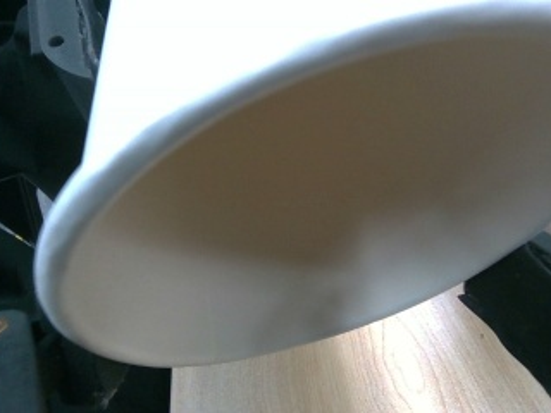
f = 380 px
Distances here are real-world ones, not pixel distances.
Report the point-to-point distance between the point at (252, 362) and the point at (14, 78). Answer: about 30.6 cm
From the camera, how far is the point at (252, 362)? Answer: about 21.1 cm
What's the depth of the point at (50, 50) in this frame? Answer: about 7.3 cm
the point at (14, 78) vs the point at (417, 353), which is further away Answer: the point at (14, 78)
